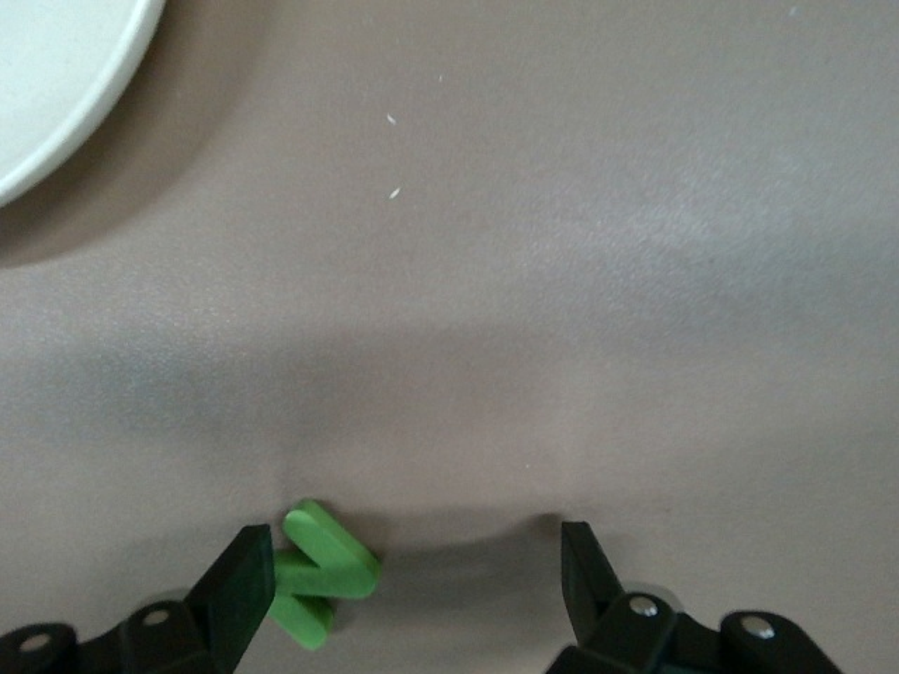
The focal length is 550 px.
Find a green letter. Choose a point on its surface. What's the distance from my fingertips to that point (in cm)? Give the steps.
Where the fingertips would meet: pixel (416, 537), depth: about 16.4 cm
Green letter: pixel (319, 573), depth: about 15.2 cm
Ahead = object depth - fingertip depth = 15.2 - 16.4 = -1.2 cm
Right of the fingertips: about -2.7 cm
Down from the fingertips: about 0.6 cm
Straight-line distance = sqrt(ahead^2 + right^2 + down^2) = sqrt((-1.2)^2 + (-2.7)^2 + 0.6^2) = 3.0 cm
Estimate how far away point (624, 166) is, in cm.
15.2
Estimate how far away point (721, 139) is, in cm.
15.1
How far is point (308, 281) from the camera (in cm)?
15.5
